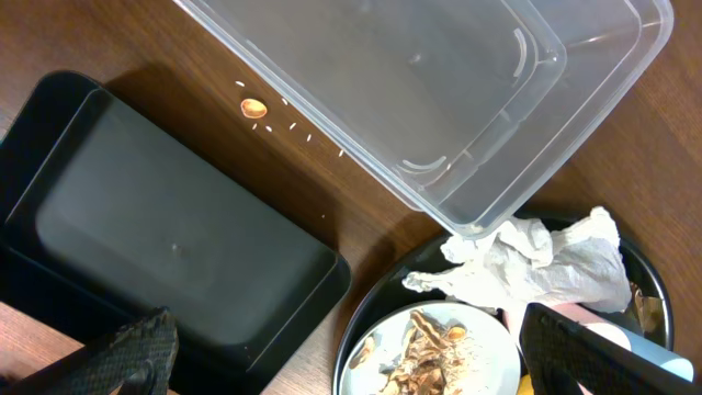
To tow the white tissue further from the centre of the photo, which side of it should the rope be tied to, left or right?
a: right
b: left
a
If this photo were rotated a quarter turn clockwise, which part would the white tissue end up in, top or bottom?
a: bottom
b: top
a
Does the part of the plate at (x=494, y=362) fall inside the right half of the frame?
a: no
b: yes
b
